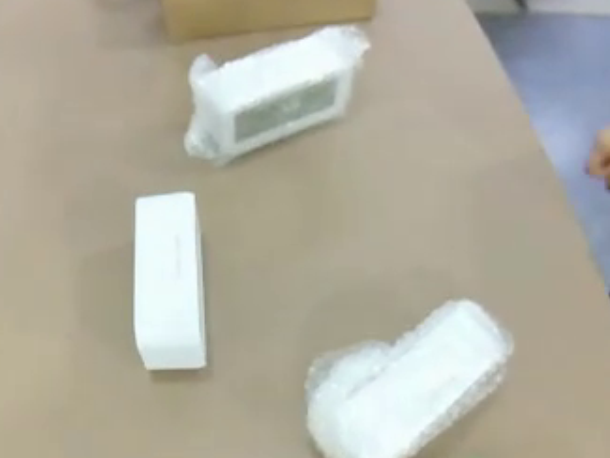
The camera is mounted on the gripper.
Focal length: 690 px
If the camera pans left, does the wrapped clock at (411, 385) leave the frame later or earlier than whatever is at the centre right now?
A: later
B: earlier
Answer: B
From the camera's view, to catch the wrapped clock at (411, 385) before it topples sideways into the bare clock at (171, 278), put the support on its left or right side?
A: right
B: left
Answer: B
